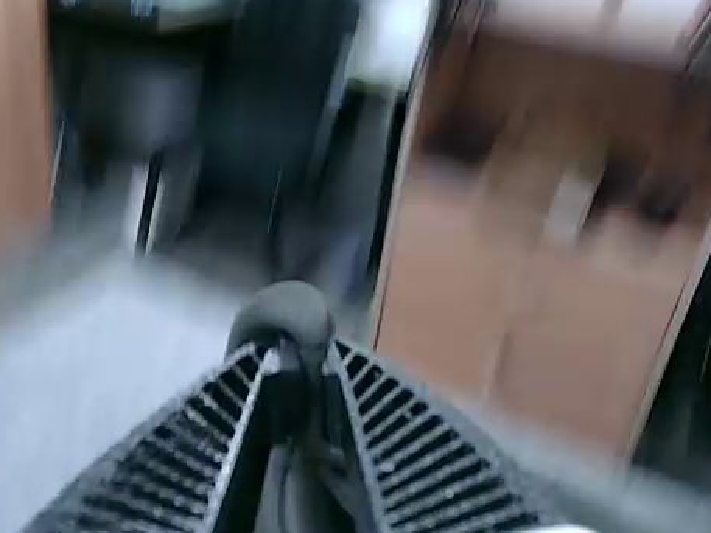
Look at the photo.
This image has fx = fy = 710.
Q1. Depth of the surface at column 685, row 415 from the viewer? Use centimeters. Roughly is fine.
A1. 168

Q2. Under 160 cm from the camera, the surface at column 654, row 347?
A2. yes

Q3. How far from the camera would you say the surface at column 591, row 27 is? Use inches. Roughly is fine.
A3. 43

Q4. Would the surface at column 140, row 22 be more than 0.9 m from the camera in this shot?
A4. yes

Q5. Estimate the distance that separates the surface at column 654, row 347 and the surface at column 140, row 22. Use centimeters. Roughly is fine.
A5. 140

